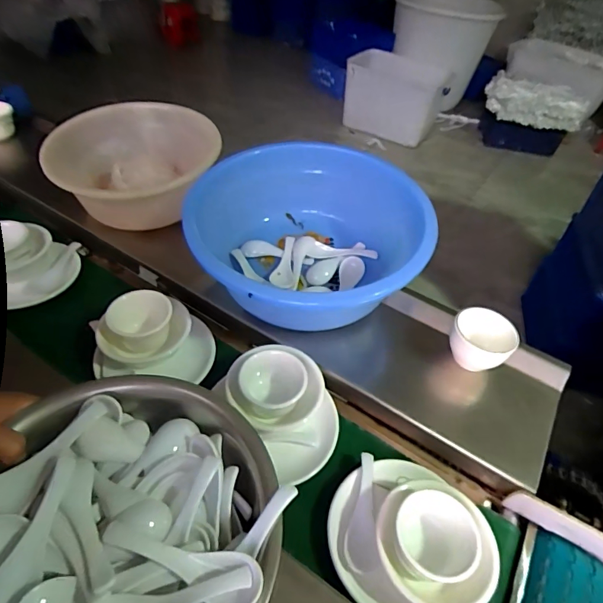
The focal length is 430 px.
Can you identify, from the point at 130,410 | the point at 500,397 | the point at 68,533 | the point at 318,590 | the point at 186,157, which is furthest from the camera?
the point at 186,157

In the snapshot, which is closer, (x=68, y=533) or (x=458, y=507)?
(x=68, y=533)

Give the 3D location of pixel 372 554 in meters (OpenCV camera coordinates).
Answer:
(0.069, 0.245, 0.415)

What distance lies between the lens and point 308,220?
726mm

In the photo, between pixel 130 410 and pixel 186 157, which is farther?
pixel 186 157

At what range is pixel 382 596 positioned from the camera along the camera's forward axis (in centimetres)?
40.3

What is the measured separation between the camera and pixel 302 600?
0.364 m

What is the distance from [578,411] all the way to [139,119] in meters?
1.654

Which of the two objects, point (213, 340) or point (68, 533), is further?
point (213, 340)

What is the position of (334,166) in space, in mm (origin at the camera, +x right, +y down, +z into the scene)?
(52, -211, 669)

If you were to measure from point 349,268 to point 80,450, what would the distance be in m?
0.412

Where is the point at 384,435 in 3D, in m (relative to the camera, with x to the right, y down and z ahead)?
(0.103, 0.165, 0.529)

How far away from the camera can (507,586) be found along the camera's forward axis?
42.5cm

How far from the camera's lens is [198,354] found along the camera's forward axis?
0.567m

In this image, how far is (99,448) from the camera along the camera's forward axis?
36.6 centimetres

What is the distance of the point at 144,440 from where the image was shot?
1.247 feet

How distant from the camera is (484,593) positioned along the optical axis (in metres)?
0.374

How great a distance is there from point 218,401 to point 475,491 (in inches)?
12.65

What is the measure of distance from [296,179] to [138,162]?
29.7 centimetres

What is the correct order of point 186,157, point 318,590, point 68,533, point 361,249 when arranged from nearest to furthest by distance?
point 68,533 → point 318,590 → point 361,249 → point 186,157

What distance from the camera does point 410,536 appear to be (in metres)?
0.426

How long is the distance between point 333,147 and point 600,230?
137.5 cm

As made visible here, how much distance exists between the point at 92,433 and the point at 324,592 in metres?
0.243
